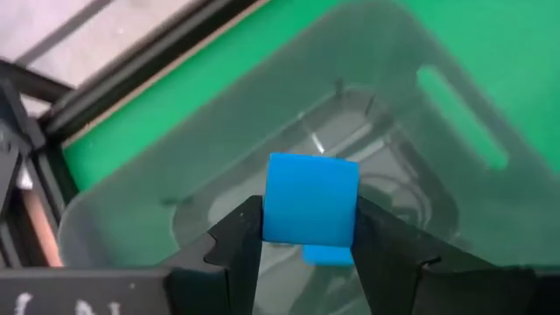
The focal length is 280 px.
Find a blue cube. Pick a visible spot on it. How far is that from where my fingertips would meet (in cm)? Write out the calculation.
Where the fingertips would meet: pixel (308, 209), depth ≈ 11.0 cm
Blue cube: pixel (311, 199), depth ≈ 9.3 cm
Ahead = object depth − fingertip depth = 9.3 − 11.0 = -1.7 cm
Right of the fingertips ≈ 0.0 cm
Down from the fingertips ≈ -0.6 cm
Distance = √(ahead² + right² + down²) = √((-1.7)² + 0.0² + (-0.6)²) = 1.8 cm
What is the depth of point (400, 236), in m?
0.071
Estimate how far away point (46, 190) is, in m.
0.218
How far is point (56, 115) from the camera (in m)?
0.230
